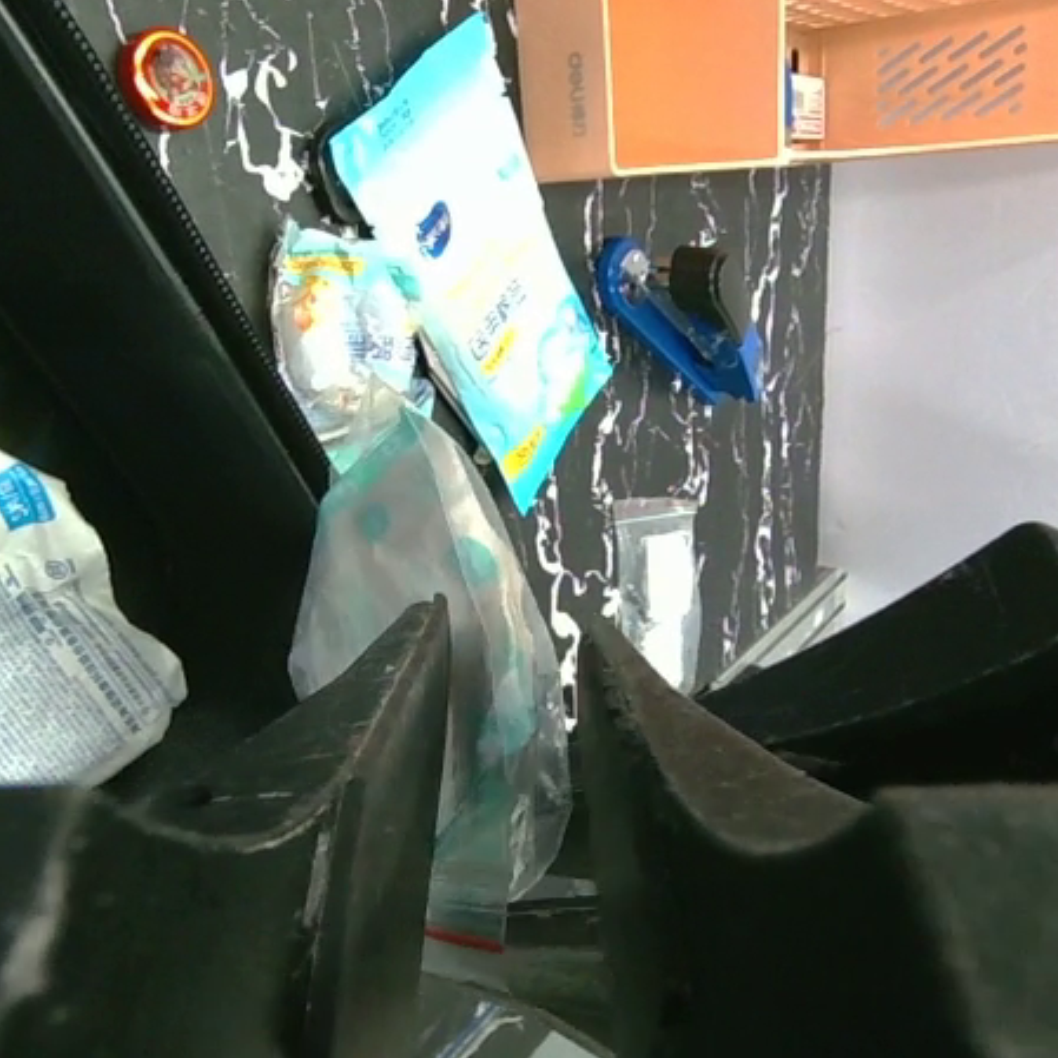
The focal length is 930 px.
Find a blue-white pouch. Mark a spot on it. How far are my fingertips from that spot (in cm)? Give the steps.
Where the fingertips would meet: pixel (508, 625), depth ≈ 14.9 cm
Blue-white pouch: pixel (434, 166), depth ≈ 32.5 cm
Forward = object depth − fingertip depth = 32.5 − 14.9 = 17.6 cm
Right of the fingertips ≈ -2.8 cm
Down from the fingertips ≈ -14.0 cm
Straight-line distance = √(forward² + right² + down²) = √(17.6² + (-2.8)² + (-14.0)²) = 22.7 cm
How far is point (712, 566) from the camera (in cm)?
60.7
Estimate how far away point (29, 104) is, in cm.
15.5
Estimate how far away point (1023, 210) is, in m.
0.659
